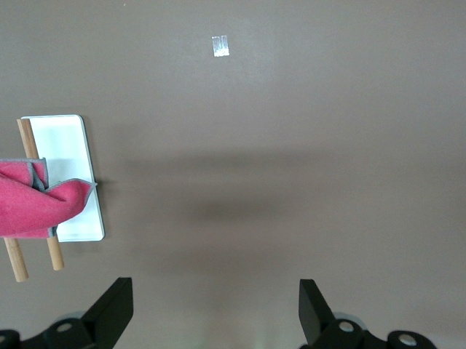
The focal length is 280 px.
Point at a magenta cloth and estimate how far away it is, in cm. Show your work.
Pixel: (33, 207)
Edges: (47, 172), (47, 237)
Size in the image = 237 - 172 = 65 px
Actual size: about 9.7 cm
Depth = focal length * actual size / size in the image = 280 * 9.7 / 65 = 41.8 cm
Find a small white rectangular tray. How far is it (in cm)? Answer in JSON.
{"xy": [59, 134], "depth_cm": 49.5}
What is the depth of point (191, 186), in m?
0.526
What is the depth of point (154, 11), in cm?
44.7
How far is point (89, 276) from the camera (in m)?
0.580
